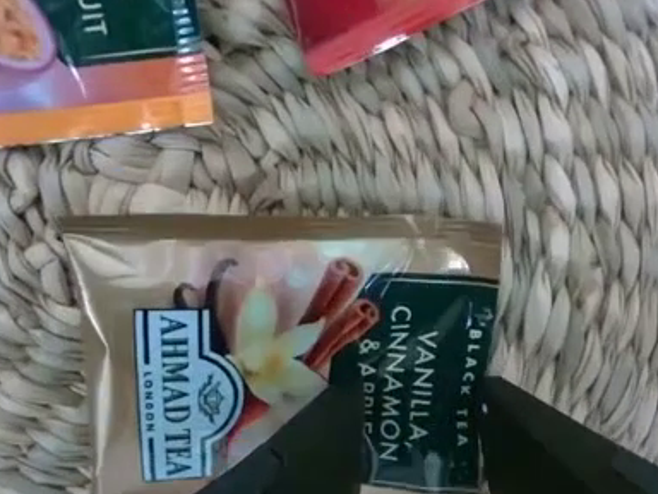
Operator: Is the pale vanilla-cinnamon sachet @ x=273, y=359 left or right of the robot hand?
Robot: Left
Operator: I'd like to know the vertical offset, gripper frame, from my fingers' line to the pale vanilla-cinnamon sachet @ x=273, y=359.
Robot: Up by 0.012 m
